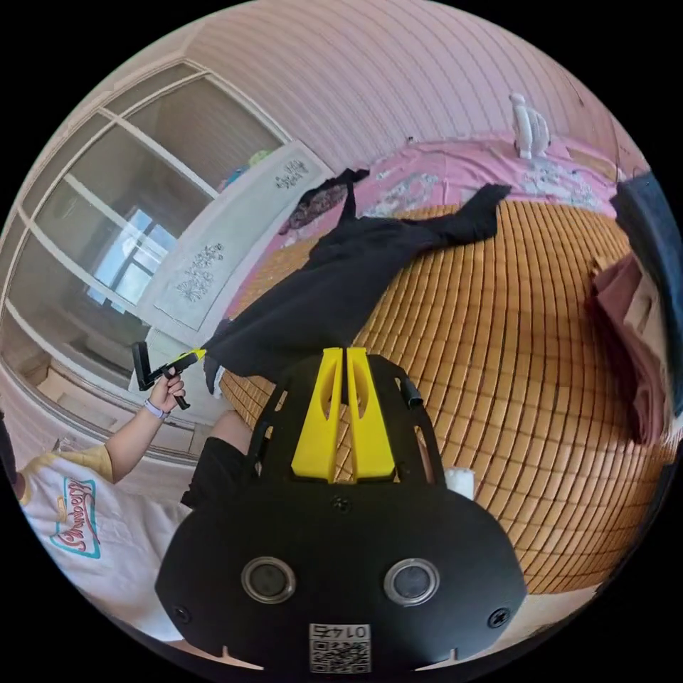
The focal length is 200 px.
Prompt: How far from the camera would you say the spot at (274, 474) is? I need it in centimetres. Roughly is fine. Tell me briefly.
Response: From the viewpoint of this photo, the spot at (274, 474) is 6 centimetres away.

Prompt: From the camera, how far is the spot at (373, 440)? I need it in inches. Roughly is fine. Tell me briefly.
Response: The distance from the camera to the spot at (373, 440) is 3 inches.

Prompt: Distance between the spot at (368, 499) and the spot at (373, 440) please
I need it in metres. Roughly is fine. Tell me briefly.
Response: Between the spot at (368, 499) and the spot at (373, 440), the distance is 0.02 metres.

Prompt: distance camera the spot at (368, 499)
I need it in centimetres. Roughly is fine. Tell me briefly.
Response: The camera is separated from the spot at (368, 499) by 5 centimetres.

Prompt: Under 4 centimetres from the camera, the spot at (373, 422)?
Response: no

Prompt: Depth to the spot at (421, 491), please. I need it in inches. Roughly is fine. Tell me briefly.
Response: From the lens, the spot at (421, 491) is about 2 inches away.

